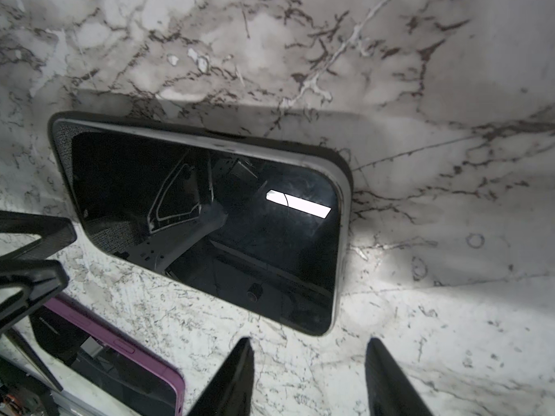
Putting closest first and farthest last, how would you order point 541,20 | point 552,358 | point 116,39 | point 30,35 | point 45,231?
point 541,20, point 552,358, point 116,39, point 30,35, point 45,231

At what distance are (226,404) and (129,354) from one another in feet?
0.600

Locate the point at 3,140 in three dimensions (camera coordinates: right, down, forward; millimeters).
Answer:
(-169, -40, 192)

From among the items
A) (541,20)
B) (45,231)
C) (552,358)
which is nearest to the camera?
(541,20)

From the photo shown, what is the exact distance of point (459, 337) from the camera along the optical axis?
0.341ft

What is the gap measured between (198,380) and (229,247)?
127mm

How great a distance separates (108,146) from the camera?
13.4 centimetres

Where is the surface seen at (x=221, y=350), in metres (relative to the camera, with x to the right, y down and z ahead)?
(-0.033, 0.082, 0.179)

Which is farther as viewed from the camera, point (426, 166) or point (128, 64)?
point (128, 64)

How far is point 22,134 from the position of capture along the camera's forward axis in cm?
18.1

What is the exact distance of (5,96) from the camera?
0.173 metres

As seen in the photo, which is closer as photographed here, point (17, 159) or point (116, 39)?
point (116, 39)

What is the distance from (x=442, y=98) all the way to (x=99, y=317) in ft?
0.867

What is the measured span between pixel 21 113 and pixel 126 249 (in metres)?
0.095

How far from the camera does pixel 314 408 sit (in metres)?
0.161

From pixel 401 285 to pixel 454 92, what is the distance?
0.228 feet

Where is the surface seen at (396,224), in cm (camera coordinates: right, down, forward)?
(4.5, 0.6, 9.9)

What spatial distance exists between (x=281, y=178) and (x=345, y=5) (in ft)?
0.181

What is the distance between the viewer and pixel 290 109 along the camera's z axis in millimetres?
101

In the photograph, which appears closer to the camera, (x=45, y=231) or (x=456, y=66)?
(x=456, y=66)

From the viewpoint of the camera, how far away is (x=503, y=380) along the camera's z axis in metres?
0.102

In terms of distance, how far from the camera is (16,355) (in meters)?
0.352

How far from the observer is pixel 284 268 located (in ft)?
0.390
